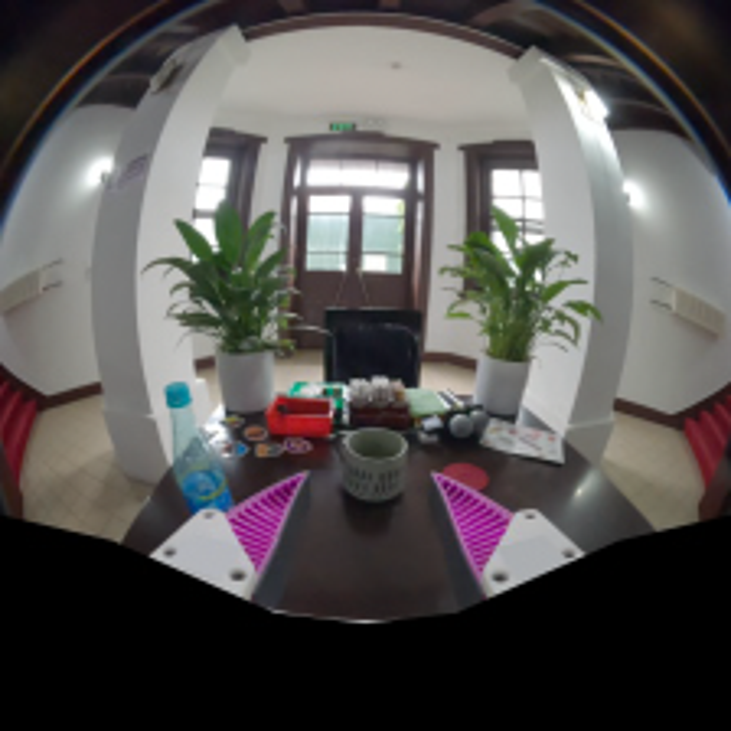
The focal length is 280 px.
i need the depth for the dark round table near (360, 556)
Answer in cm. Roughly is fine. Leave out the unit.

32

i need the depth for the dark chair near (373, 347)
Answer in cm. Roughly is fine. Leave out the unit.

113

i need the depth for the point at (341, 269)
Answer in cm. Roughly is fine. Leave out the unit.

358

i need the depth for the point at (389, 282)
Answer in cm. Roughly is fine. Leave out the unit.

366

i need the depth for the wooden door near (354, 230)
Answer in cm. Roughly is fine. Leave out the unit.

341

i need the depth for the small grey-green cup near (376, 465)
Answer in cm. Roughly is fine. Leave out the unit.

38

